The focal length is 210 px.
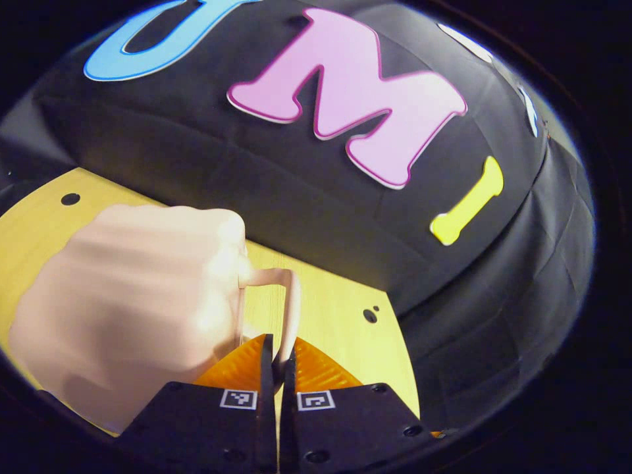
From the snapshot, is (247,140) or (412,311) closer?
(247,140)

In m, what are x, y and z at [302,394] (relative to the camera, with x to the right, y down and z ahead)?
(-0.002, 0.069, 0.061)

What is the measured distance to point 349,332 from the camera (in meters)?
0.482

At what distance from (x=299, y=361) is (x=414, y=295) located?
752mm

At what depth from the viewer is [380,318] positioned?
58.7 cm

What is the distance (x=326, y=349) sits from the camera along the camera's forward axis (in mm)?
405

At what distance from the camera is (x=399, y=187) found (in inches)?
16.01

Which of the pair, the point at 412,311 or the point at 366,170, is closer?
the point at 366,170

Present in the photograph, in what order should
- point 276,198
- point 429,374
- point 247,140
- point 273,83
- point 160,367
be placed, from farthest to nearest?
point 429,374 > point 276,198 > point 247,140 > point 273,83 > point 160,367

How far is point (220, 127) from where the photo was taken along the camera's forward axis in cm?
28.3

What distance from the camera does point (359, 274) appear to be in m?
0.610

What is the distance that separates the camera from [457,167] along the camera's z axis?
1.250 feet

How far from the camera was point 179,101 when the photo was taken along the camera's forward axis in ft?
0.745

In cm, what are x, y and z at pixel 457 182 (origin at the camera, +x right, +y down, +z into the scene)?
(34.3, -14.5, 40.8)

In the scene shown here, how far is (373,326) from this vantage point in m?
0.545

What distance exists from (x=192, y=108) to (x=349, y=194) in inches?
13.52

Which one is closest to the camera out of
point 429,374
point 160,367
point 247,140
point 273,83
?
point 160,367

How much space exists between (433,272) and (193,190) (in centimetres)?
73.9

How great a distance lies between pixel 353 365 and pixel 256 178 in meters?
0.501

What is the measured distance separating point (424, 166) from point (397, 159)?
72 millimetres

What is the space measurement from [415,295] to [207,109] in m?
0.867

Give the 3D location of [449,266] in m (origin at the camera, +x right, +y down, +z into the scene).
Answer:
(0.472, 0.112, 0.626)

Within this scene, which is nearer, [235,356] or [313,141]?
[235,356]
